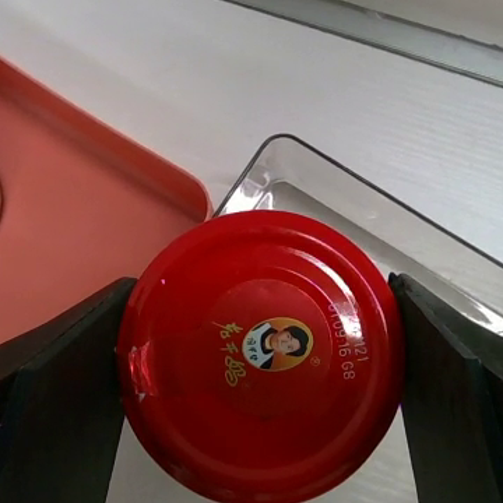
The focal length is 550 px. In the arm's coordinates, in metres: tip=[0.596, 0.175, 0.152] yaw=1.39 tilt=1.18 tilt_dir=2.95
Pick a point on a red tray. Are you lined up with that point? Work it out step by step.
Red tray: at (94, 201)
Spot straight below the gripper: (265, 287)
Gap right in the picture ≈ -0.085 m
Gap up in the picture ≈ 0.062 m
Picture right, in the arm's axes = (cos(yaw), sin(yaw)) = (cos(1.39), sin(1.39)) = (0.180, 0.984)
Picture up, in the arm's axes = (-sin(yaw), cos(yaw)) = (-0.984, 0.180)
Move = gap right × picture right + gap up × picture up = -0.085 × (0.180, 0.984) + 0.062 × (-0.984, 0.180) = (-0.076, -0.072) m
New position = tip + move = (0.596, 0.175) + (-0.076, -0.072) = (0.520, 0.103) m
Distance to move = √((-0.076)² + (-0.072)²) = 0.105 m
Lined up (within 0.02 m)? 0.105 ≥ 0.02, so no
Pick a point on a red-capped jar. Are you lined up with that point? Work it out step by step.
Red-capped jar: at (261, 338)
Spot straight below the gripper: (265, 287)
Gap right in the picture ≈ 0.000 m
Gap up in the picture ≈ -0.016 m
Picture right, in the arm's axes = (cos(yaw), sin(yaw)) = (cos(1.39), sin(1.39)) = (0.180, 0.984)
Picture up, in the arm's axes = (-sin(yaw), cos(yaw)) = (-0.984, 0.180)
Move = gap right × picture right + gap up × picture up = 0.000 × (0.180, 0.984) + (-0.016) × (-0.984, 0.180) = (0.016, -0.003) m
New position = tip + move = (0.596, 0.175) + (0.016, -0.003) = (0.612, 0.172) m
Distance to move = √(0.016² + (-0.003)²) = 0.016 m
Lined up (within 0.02 m)? 0.016 < 0.02, so yes
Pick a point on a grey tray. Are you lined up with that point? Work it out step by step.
Grey tray: at (289, 176)
Spot straight below the gripper: (265, 287)
Gap right in the picture ≈ 0.011 m
Gap up in the picture ≈ 0.075 m
Picture right, in the arm's axes = (cos(yaw), sin(yaw)) = (cos(1.39), sin(1.39)) = (0.180, 0.984)
Picture up, in the arm's axes = (-sin(yaw), cos(yaw)) = (-0.984, 0.180)
Move = gap right × picture right + gap up × picture up = 0.011 × (0.180, 0.984) + 0.075 × (-0.984, 0.180) = (-0.072, 0.024) m
New position = tip + move = (0.596, 0.175) + (-0.072, 0.024) = (0.524, 0.199) m
Distance to move = √((-0.072)² + 0.024²) = 0.076 m
Lined up (within 0.02 m)? 0.076 ≥ 0.02, so no
